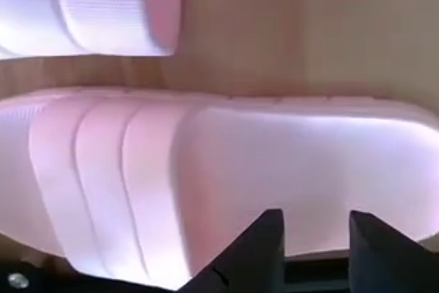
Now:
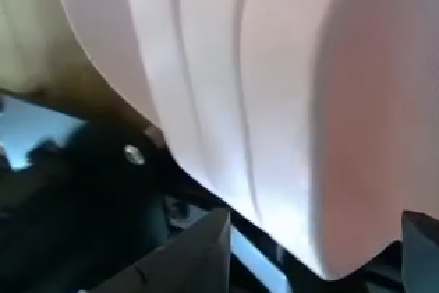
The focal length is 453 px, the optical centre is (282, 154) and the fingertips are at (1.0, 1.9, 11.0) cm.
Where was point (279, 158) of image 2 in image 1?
[155, 231]
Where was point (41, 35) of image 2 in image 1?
out of view
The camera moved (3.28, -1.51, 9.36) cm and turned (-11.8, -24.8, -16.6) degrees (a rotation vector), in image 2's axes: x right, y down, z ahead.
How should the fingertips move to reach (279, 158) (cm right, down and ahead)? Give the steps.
Same point in image 1: (155, 231)
Lens distortion: small
Without the rotation = (155, 231) rotated by (11.8, 24.8, 16.6) degrees = (350, 126)
Disparity in x = 350 - 279 = 71 px
Pixels from centre = 350 - 282 = 68 px
Depth = (focal length * move right - pixels from centre * move ahead) / disparity = (453 * 3.28 - 68 * 9.36) / 71 = (1485.84 - 636.48) / 71 = 849.36 / 71 = 12.0 cm
Right of the camera = (x - centre x) * depth / focal length = (279 - 282) * 12.0 / 453 = -0.1 cm
Down from the camera = (y - centre y) * depth / focal length = (158 - 154) * 12.0 / 453 = 0.1 cm
Offset = (right, down, depth) - fingertips = (-0.1, 0.1, 12.0) - (1.0, 1.9, 11.0) = (-1.1, -1.8, 1.0) cm
Would closing now pinch that exact spot? no
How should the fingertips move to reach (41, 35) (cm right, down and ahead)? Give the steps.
Same point in image 1: out of view, so can't triangulate
Depth by eye ≈ 23.9 cm
Right of the camera ≈ -12.9 cm
Down from the camera ≈ -6.4 cm
Offset = (right, down, depth) - fingertips = (-12.9, -6.4, 23.9) - (1.0, 1.9, 11.0) = (-13.9, -8.3, 12.9) cm
Would closing now pinch that exact spot? no
